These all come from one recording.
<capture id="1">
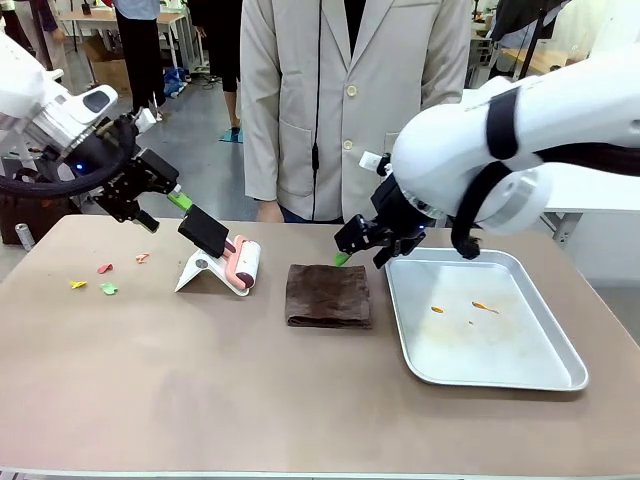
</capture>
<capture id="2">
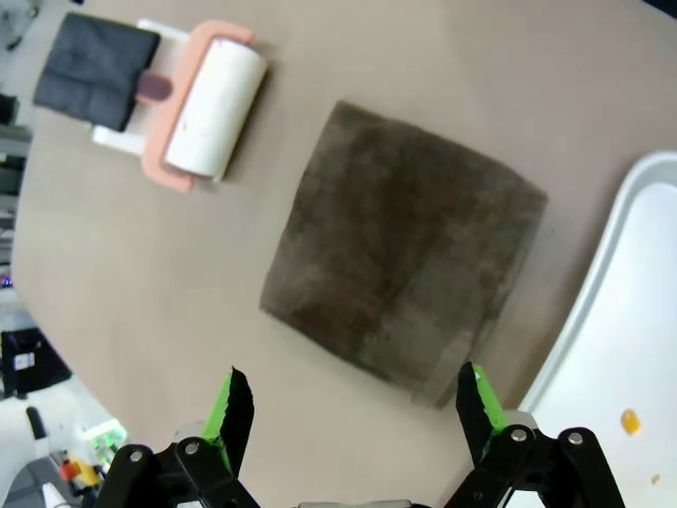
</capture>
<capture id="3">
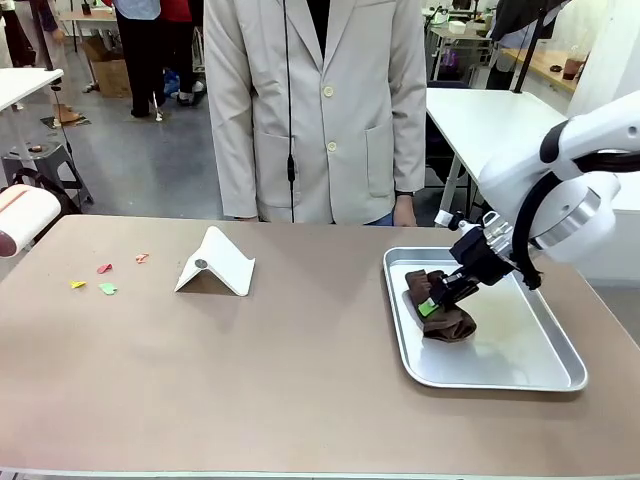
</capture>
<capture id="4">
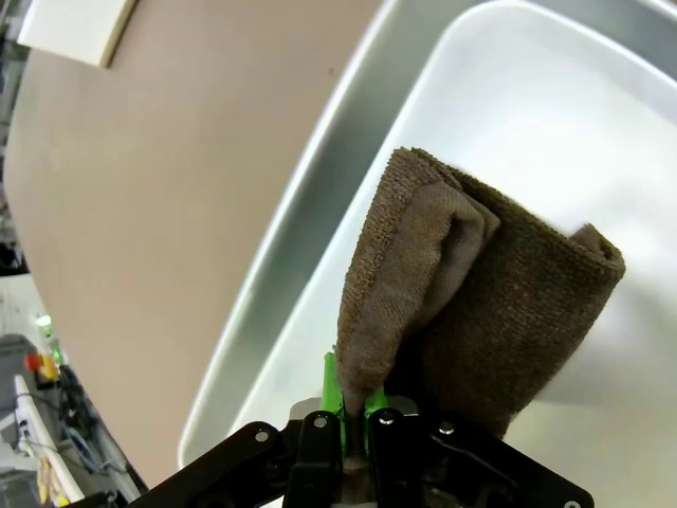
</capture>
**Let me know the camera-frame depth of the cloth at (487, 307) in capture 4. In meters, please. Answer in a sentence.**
The depth is 0.109 metres.

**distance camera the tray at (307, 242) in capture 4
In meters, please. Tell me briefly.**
Depth: 0.165 metres.

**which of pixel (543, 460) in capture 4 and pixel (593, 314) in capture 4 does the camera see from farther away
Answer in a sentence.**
That's pixel (543, 460) in capture 4.

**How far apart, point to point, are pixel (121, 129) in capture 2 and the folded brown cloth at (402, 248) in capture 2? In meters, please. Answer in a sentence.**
It comes to 0.228 metres.

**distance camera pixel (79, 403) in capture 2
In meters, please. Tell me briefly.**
Maybe 0.550 metres.

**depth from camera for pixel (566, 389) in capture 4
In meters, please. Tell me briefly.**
Approximately 0.125 metres.

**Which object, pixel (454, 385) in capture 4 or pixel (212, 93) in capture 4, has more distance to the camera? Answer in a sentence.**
Pixel (212, 93) in capture 4 is the more distant one.

